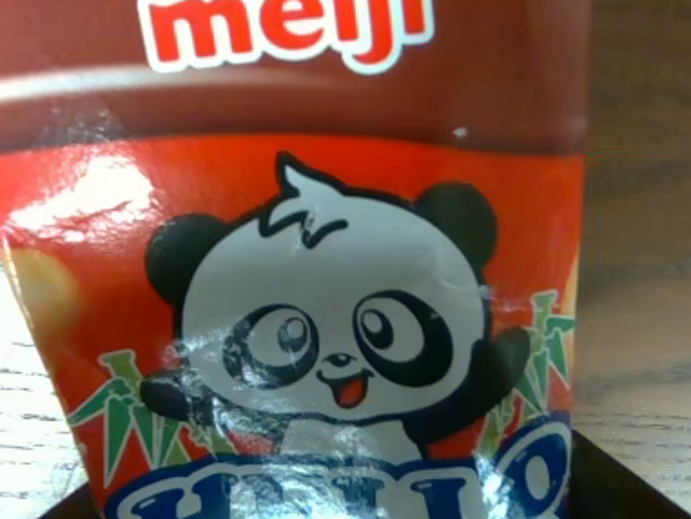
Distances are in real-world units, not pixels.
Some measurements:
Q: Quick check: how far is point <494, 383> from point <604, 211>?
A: 0.061 m
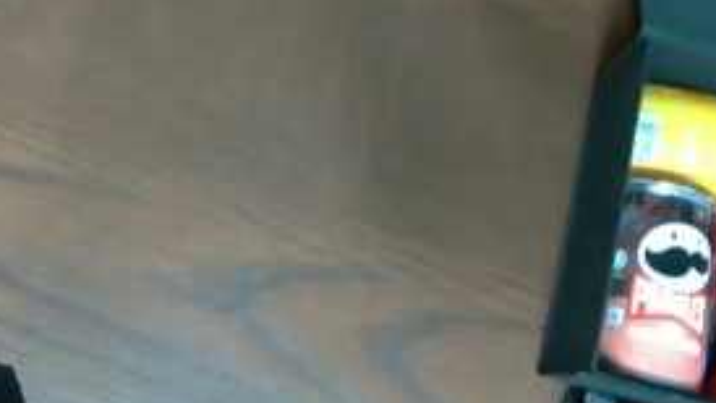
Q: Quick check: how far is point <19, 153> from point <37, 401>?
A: 0.135 m
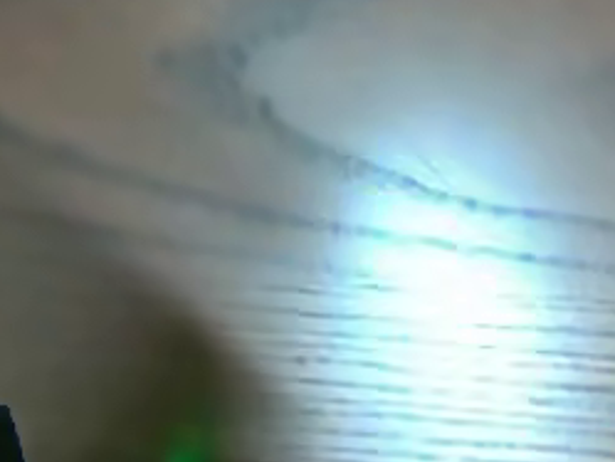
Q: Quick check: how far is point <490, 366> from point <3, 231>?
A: 0.148 m
